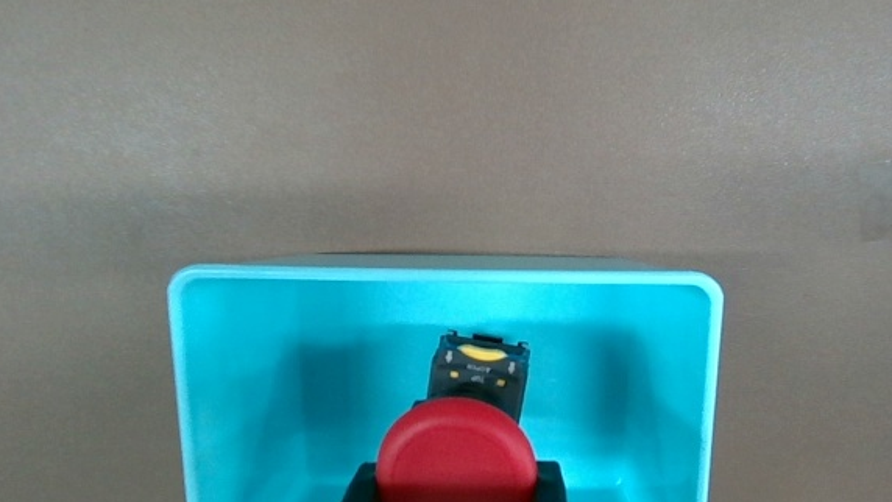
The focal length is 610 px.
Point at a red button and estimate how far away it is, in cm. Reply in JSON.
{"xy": [456, 473], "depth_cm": 14.1}
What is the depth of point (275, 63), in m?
0.21
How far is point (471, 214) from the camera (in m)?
0.22
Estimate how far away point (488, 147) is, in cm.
21.6
